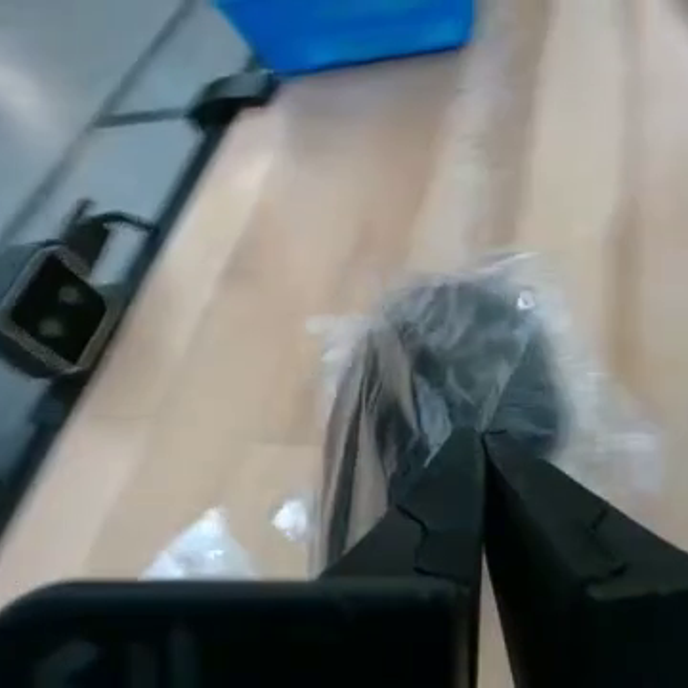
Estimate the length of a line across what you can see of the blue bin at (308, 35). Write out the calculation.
True size: about 13.2 cm
Edges: (243, 37), (469, 37)
Size in the image = 469 - 243 = 226 px
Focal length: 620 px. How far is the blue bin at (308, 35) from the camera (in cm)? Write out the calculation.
Depth = focal length * true size / size in the image = 620 * 13.2 / 226 = 36.2 cm
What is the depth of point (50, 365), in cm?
25.9
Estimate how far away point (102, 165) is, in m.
1.917
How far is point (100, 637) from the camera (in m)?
0.035
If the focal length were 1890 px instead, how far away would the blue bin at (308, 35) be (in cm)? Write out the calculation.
Depth = focal length * true size / size in the image = 1890 * 13.2 / 226 = 110.4 cm
